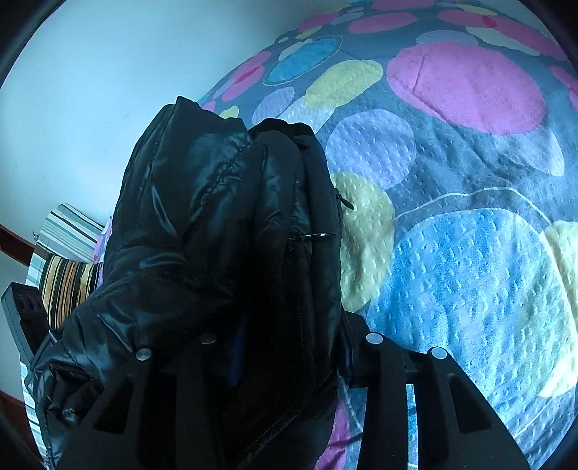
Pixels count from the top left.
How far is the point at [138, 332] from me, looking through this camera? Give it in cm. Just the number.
7.4

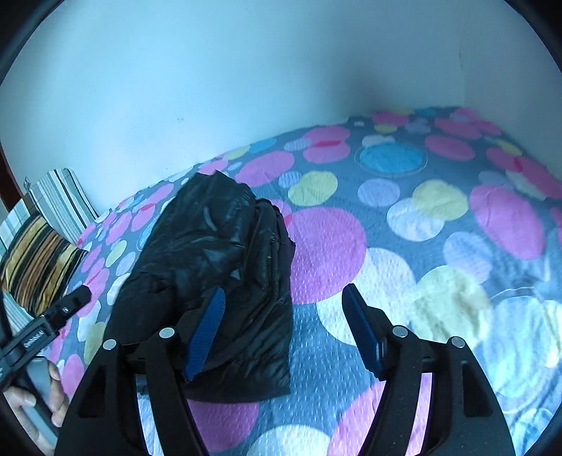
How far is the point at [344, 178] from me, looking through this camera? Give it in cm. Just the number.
39.5

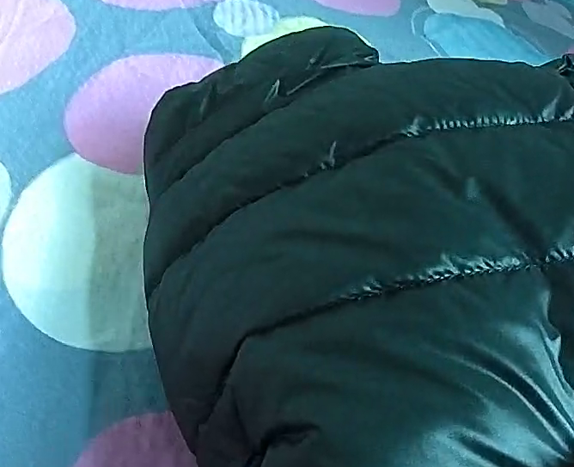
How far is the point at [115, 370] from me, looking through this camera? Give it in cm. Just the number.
18.7

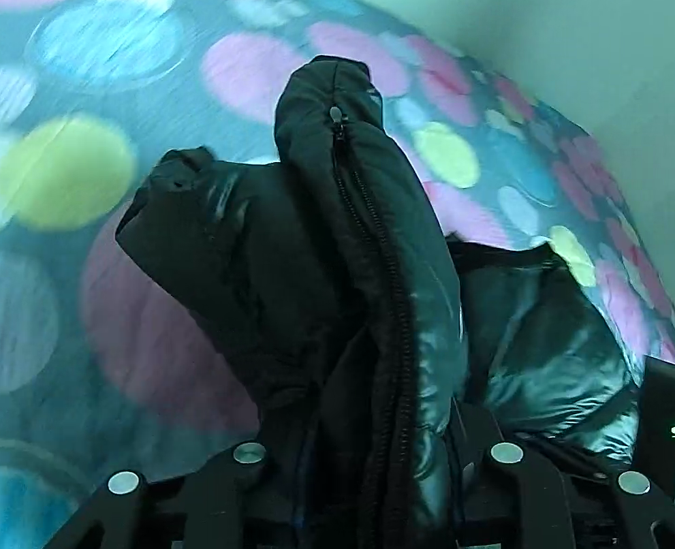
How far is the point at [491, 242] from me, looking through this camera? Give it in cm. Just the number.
43.8

